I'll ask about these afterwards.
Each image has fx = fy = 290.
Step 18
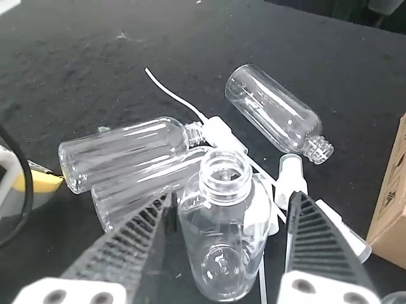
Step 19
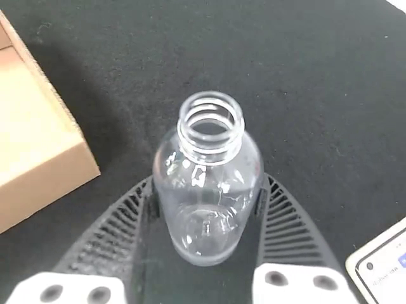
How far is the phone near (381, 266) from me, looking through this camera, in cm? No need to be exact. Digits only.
19
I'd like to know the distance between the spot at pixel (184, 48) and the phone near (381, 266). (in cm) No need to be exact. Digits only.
22
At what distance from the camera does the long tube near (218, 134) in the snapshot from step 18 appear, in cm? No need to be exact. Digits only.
23
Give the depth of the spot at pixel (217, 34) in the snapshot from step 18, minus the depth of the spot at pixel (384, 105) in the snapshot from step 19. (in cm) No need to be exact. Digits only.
9
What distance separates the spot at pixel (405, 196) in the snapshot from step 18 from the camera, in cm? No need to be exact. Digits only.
15
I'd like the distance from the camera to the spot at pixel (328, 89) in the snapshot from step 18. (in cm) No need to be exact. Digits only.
28
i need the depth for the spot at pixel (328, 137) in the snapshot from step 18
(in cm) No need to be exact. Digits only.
25
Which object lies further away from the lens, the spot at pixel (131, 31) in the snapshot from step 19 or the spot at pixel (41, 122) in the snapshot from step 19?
spot at pixel (131, 31) in the snapshot from step 19
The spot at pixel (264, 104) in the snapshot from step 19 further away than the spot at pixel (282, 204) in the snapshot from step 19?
Yep.
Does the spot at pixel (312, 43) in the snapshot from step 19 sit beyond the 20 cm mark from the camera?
Yep.
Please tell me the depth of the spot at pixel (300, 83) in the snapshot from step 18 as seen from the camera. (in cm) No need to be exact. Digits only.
29
